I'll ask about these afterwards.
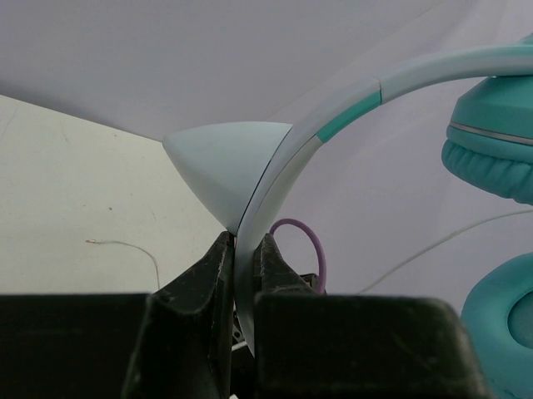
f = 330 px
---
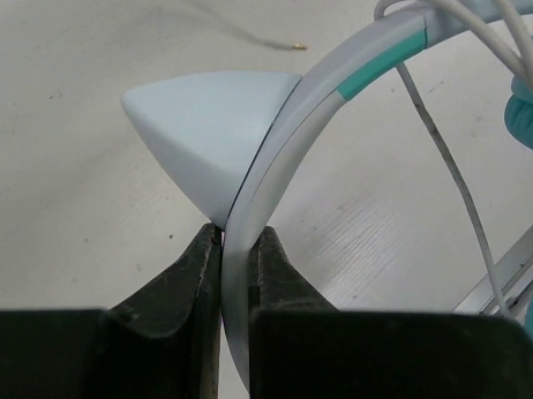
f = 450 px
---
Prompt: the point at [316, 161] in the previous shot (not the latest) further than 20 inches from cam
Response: yes

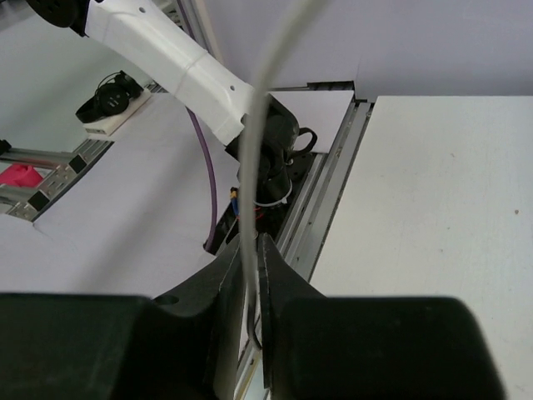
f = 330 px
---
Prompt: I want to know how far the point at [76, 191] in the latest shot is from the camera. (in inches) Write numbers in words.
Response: twenty-six inches

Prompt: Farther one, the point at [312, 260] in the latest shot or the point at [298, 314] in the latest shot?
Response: the point at [312, 260] in the latest shot

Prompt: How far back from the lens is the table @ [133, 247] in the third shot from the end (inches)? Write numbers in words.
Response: twenty-six inches

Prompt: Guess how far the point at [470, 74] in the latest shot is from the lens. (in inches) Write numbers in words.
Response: twenty-two inches

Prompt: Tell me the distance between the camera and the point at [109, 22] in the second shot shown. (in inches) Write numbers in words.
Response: fourteen inches

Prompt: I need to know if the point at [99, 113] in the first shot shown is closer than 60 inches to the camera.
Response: yes

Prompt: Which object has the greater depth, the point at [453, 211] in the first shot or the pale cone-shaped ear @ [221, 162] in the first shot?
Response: the point at [453, 211] in the first shot

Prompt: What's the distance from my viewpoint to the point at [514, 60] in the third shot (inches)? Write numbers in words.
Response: twenty inches

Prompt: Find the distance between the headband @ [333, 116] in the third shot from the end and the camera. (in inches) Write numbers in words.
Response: four inches

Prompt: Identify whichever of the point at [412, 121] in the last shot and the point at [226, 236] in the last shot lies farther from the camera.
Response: the point at [412, 121] in the last shot

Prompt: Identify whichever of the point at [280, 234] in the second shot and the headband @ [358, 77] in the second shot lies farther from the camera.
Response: the point at [280, 234] in the second shot

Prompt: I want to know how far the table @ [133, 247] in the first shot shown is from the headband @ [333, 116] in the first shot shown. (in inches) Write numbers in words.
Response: twenty-five inches

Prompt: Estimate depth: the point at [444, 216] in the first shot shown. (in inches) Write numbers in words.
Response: thirty-one inches

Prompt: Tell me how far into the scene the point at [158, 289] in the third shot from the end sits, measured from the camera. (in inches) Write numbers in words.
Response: twenty-six inches

